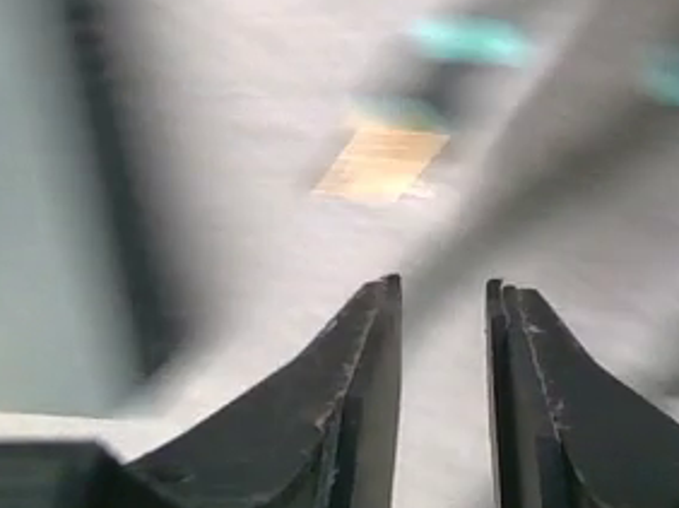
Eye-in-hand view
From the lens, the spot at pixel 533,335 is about 5 inches away.
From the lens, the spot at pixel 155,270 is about 8 inches away.
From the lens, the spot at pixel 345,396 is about 4 inches away.
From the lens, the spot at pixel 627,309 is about 7 inches away.
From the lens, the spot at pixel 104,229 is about 8 inches away.
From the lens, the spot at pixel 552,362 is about 4 inches away.
